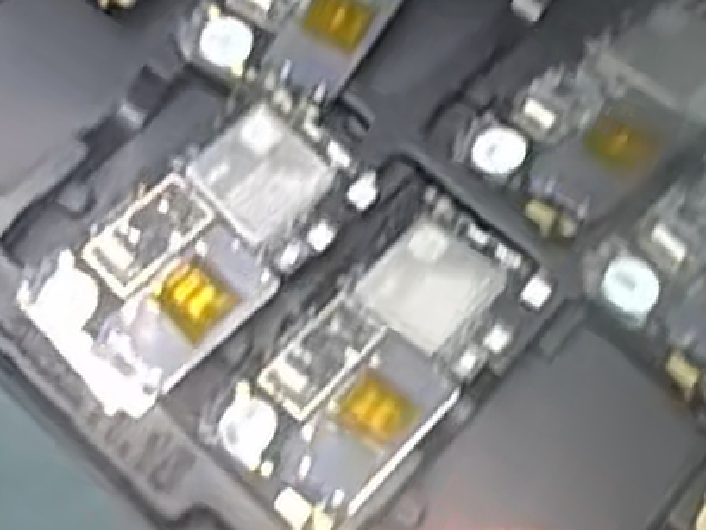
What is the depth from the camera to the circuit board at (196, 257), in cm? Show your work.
Opposite edges: (65, 364), (322, 139)
Actual size parallel to the image plane ≈ 12.4 cm
Size in pixels = √((322 − 65)² + (364 − 139)²) = 342 px
Focal length ≈ 1350 px
Distance from the camera = focal length × actual size ÷ size in pixels = 1350 × 12.4 ÷ 342 = 48.9 cm
